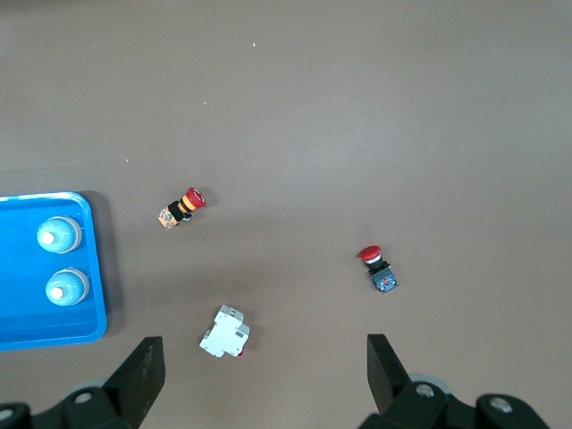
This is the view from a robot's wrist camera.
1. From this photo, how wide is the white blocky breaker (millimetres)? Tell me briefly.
Something like 63 mm.
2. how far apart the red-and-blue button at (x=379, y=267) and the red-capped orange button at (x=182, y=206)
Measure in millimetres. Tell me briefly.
Roughly 351 mm.
